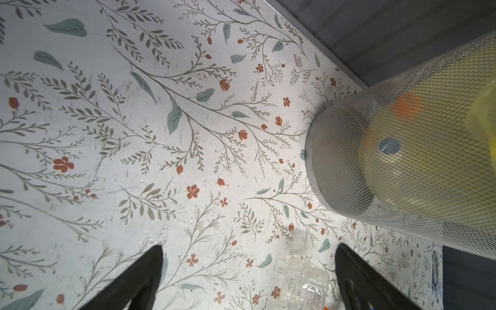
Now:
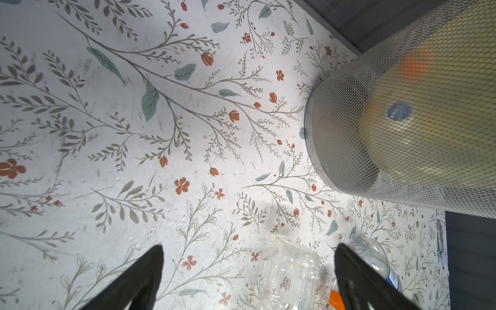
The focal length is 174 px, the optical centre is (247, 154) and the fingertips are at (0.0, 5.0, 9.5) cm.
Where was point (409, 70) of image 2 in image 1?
[400, 110]
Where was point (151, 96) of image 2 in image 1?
[175, 113]
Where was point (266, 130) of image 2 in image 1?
[270, 150]
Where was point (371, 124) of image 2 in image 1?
[365, 154]
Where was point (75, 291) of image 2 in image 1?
[98, 271]
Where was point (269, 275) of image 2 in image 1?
[261, 282]
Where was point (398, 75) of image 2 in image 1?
[392, 112]
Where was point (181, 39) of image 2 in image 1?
[205, 67]
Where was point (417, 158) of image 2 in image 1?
[404, 190]
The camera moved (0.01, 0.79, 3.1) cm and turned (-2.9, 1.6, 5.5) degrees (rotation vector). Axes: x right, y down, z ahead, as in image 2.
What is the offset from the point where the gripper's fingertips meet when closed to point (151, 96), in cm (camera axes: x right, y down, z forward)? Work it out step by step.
Match in image 1: (175, 113)
Lens distortion: small
With the camera's turn undone = (175, 113) rotated by (2.9, -1.6, -5.5) degrees = (164, 111)
Shift in y = 111 − 96 = 15 px
Pixels from centre = 111 − 154 = -43 px
Depth = (focal length × move down − pixels from centre × move ahead) ÷ shift = (174 × 0.79 − (-43) × 3.1) ÷ 15 = (137.46 − (-133.3)) ÷ 15 = 270.76 ÷ 15 = 18.1 cm
Right of the camera ≈ -10.1 cm
Down from the camera ≈ -5.7 cm
Offset = (right, down, depth) − fingertips = (-10.1, -5.7, 18.1) − (0.0, 5.0, 9.5) = (-10.1, -10.7, 8.6) cm
If I closed now, would that point be between the fingertips? no
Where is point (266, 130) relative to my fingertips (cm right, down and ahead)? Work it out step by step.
Match in image 1: (270, 150)
Lens distortion: small
With the camera's turn undone = (270, 150) rotated by (2.9, -1.6, -5.5) degrees = (264, 139)
Shift in y = 139 − 130 = 9 px, too small to triangulate
Depth by eye ≈ 25.5 cm
Right of the camera ≈ 2.7 cm
Down from the camera ≈ -3.3 cm
Offset = (right, down, depth) − fingertips = (2.7, -3.3, 25.5) − (0.0, 5.0, 9.5) = (2.7, -8.3, 16.0) cm
If I closed now, would that point be between the fingertips? no
